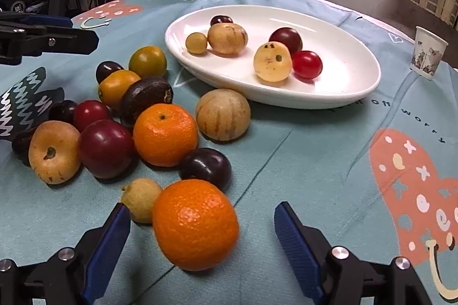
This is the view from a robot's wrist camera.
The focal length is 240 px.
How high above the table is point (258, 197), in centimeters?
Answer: 0.0
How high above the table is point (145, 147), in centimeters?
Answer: 1.9
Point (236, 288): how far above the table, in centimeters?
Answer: 0.0
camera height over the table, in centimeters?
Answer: 13.3
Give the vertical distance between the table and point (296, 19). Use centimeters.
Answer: 2.0
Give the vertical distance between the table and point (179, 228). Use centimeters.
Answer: 3.7
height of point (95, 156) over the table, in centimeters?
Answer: 2.2
